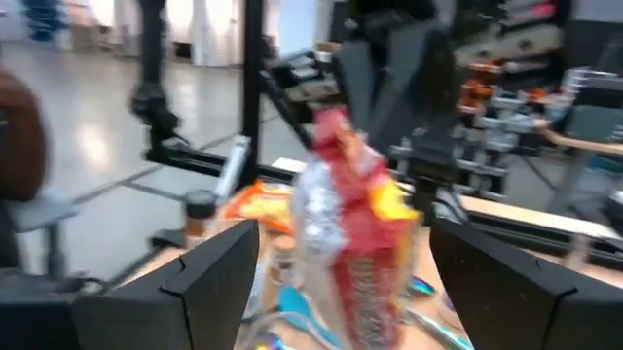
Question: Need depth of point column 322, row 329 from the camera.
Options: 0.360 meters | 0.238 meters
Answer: 0.360 meters

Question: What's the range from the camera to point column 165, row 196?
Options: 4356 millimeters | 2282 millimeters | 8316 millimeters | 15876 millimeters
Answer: 2282 millimeters

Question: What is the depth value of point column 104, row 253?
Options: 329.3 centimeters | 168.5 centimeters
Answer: 168.5 centimeters

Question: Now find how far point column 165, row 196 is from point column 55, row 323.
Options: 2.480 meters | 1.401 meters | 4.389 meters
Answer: 2.480 meters

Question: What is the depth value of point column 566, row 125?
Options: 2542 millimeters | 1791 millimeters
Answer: 1791 millimeters

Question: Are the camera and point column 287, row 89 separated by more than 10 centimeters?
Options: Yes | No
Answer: Yes

